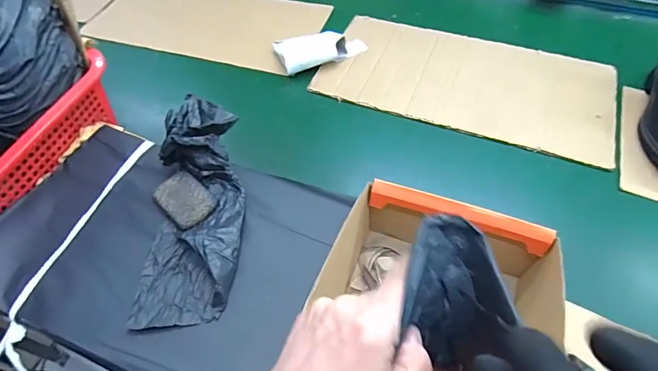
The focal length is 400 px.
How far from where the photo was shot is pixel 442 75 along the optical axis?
753 mm

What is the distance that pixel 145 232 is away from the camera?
17.66 inches

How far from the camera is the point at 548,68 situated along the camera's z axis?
721 mm

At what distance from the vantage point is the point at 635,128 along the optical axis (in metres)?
0.651

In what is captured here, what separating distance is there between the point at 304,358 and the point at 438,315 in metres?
0.094

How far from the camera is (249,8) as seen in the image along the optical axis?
36.16 inches

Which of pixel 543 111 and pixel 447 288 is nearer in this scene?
pixel 447 288

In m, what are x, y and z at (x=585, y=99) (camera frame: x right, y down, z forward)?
(0.441, -0.147, 0.683)

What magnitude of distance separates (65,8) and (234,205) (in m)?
0.327

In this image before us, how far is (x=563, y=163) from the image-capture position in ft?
1.998

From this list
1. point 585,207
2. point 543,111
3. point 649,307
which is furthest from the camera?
point 543,111

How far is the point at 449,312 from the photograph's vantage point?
0.253 meters

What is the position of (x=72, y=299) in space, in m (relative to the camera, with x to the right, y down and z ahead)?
(-0.262, 0.116, 0.406)

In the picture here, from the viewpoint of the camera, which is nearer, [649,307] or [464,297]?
[464,297]

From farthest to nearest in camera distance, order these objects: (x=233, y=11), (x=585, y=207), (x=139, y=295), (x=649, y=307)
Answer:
(x=233, y=11) → (x=585, y=207) → (x=649, y=307) → (x=139, y=295)

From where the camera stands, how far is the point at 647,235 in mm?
543

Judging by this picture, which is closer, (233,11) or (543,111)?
(543,111)

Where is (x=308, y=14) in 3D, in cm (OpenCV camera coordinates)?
(-4.5, -38.2, 88.8)

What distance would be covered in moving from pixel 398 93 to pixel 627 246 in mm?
423

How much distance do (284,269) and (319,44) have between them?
51.1 centimetres

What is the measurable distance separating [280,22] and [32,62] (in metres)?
0.555

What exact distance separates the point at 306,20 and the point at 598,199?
0.668m

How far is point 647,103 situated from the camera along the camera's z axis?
0.668 metres
